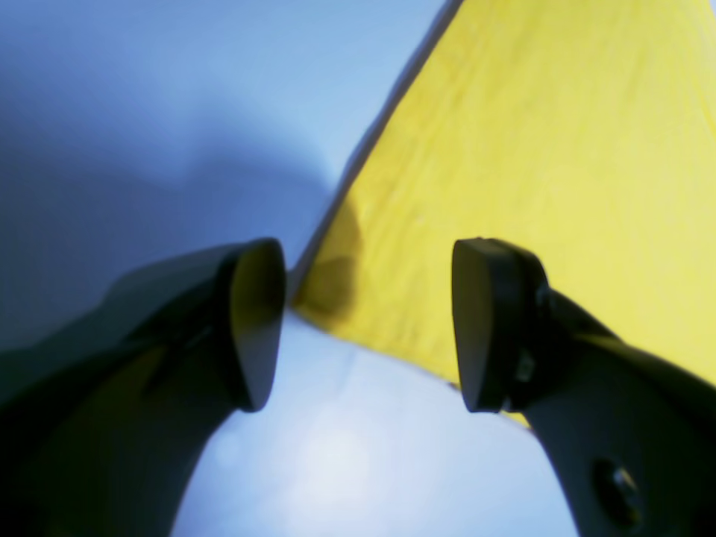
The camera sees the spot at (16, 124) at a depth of 10.0 cm.
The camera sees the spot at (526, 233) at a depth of 19.5 cm.
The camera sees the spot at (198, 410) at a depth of 7.9 cm.
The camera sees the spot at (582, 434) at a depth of 6.9 cm.
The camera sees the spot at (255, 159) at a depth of 12.9 cm.
